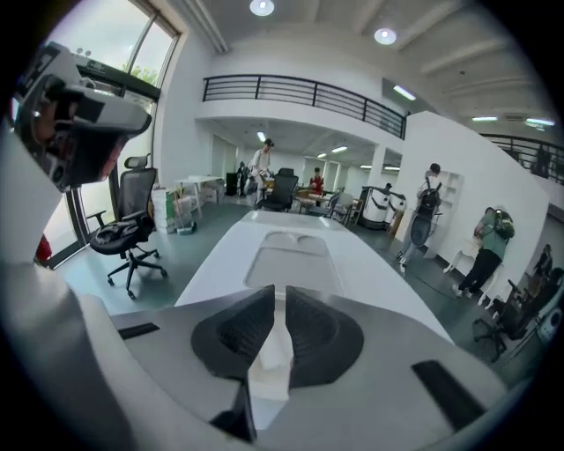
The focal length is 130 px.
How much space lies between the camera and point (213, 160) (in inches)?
175.09

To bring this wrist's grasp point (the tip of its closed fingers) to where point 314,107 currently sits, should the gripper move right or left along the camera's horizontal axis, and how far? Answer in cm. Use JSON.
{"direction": "right", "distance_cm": 79.3}

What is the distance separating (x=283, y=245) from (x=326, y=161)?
19.375ft

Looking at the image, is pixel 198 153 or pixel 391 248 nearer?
pixel 391 248

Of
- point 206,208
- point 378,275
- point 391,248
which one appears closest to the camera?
point 378,275

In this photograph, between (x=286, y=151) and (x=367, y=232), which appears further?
(x=286, y=151)

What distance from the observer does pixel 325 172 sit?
5374 mm

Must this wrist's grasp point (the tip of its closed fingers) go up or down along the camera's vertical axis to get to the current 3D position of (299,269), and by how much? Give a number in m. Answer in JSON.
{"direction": "down", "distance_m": 0.054}

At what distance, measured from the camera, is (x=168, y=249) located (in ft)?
4.66

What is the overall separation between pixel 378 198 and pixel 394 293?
10.573 ft

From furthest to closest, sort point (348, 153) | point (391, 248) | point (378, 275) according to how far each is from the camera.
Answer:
1. point (348, 153)
2. point (391, 248)
3. point (378, 275)

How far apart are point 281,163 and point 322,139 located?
1915mm

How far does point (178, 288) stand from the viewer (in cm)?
96.5

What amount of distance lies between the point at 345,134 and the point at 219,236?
3811 millimetres

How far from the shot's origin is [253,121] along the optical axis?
337.5 centimetres

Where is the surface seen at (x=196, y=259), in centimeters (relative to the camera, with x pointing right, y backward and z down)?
(-101.8, -139.8, 43.6)

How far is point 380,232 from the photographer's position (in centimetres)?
286.3

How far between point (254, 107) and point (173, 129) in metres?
1.95

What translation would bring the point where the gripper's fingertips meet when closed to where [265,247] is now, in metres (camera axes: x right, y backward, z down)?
(-0.038, -0.245, 0.014)

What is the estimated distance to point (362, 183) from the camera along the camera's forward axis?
5.31m

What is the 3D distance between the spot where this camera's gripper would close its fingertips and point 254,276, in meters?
0.17

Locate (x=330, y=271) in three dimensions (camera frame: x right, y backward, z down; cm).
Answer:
(11.2, -29.2, 11.5)

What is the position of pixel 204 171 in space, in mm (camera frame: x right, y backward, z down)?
(-2605, -3887, -1720)

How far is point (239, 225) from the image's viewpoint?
66.7cm

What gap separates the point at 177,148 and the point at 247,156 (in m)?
3.53

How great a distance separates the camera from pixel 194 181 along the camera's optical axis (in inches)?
80.08

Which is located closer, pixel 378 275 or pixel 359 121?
pixel 378 275
